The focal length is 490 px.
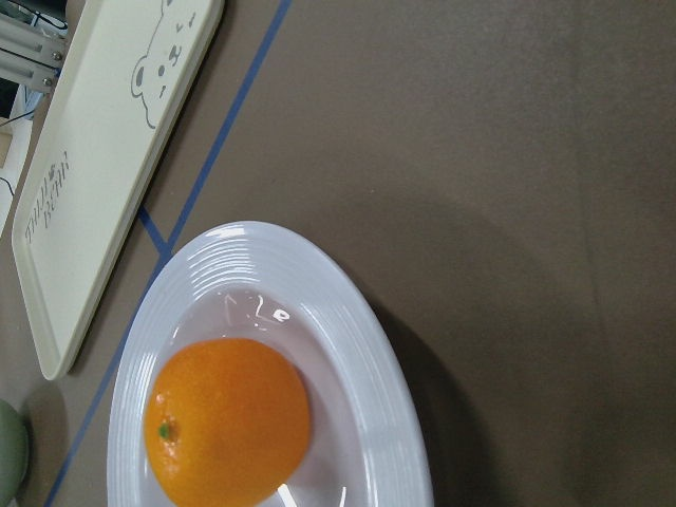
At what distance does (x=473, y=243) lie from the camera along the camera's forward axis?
0.605 ft

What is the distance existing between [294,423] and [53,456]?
360mm

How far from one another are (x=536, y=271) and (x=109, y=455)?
0.26m

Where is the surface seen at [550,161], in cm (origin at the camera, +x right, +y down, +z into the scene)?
(7.4, -3.1, 16.9)

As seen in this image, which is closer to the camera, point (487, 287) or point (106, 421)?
point (487, 287)

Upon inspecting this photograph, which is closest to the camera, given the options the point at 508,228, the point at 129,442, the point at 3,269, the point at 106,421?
the point at 508,228

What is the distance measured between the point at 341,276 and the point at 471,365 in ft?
0.19

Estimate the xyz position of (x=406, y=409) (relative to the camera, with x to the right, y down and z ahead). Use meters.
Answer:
(0.022, 0.050, 0.156)

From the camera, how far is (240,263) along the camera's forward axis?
230mm

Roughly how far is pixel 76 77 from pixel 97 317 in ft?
0.91

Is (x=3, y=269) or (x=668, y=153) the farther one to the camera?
(x=3, y=269)

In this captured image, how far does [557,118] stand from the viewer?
169mm

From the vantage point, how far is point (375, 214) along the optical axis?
0.22m

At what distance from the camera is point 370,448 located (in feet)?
0.54

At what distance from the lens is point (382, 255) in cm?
21.3

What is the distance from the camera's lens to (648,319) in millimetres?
143

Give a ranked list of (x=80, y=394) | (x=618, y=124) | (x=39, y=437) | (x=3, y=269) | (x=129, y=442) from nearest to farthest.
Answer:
1. (x=618, y=124)
2. (x=129, y=442)
3. (x=80, y=394)
4. (x=39, y=437)
5. (x=3, y=269)

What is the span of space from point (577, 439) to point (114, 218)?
1.228 ft

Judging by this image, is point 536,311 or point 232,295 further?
point 232,295

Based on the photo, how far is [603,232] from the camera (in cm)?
15.4

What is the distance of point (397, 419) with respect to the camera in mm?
158

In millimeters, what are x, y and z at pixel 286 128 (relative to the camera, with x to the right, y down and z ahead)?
(-29, -68, 270)
